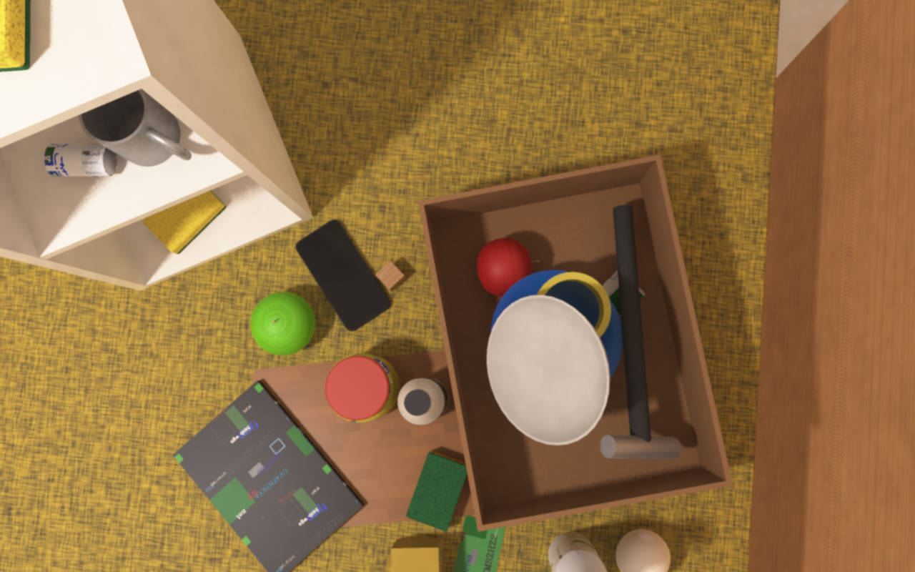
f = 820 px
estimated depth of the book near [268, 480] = 1.079 metres
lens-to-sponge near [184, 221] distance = 1.097 metres
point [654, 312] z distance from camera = 1.090 metres
